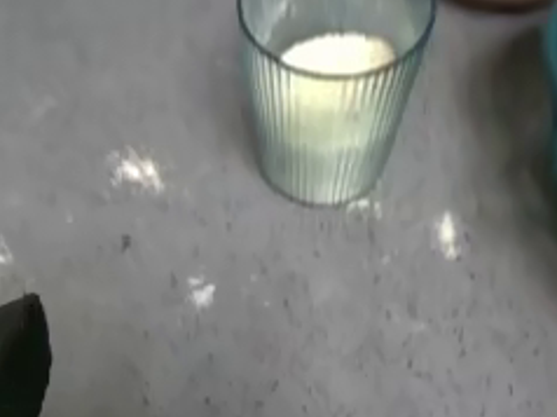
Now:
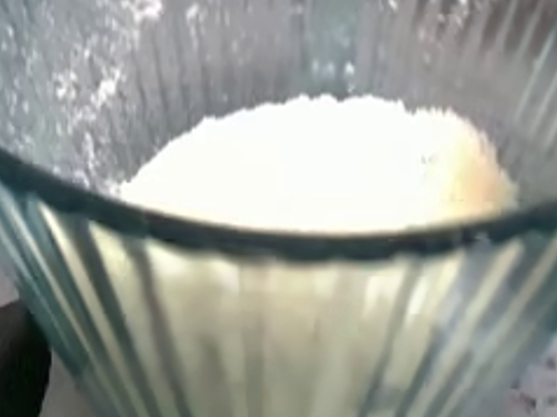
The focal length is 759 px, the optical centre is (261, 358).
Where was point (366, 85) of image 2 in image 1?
[352, 30]
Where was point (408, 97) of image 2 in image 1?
[367, 35]
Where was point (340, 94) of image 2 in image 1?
[343, 33]
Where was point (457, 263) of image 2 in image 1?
[362, 81]
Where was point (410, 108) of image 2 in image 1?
[367, 39]
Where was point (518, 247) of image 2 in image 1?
[372, 78]
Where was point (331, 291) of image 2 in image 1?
[340, 87]
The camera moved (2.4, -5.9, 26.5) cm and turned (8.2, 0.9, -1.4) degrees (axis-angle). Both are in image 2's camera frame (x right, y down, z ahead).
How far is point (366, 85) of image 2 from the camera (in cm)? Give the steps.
Same point in image 1: (352, 30)
Lens distortion: small
Corrected for the turn = (352, 30) rotated by (-8.2, -0.9, 1.4) degrees = (342, 155)
Disparity in y = 155 − 85 = 70 px
Pixels from centre = 155 − 358 = -203 px
Depth = (focal length × move down − pixels from centre × move ahead) ÷ disparity = (759 × (-5.9) − (-203) × 26.5) ÷ 70 = (-4478.1 − (-5379.5)) ÷ 70 = 901.4 ÷ 70 = 12.9 cm
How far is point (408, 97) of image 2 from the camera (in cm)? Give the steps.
Same point in image 1: (367, 35)
Lens distortion: small
Corrected for the turn = (367, 35) rotated by (-8.2, -0.9, 1.4) degrees = (356, 160)
Disparity in y = 160 − 97 = 63 px
Pixels from centre = 160 − 358 = -198 px
Depth = (focal length × move down − pixels from centre × move ahead) ÷ disparity = (759 × (-5.9) − (-198) × 26.5) ÷ 63 = (-4478.1 − (-5247)) ÷ 63 = 768.9 ÷ 63 = 12.2 cm
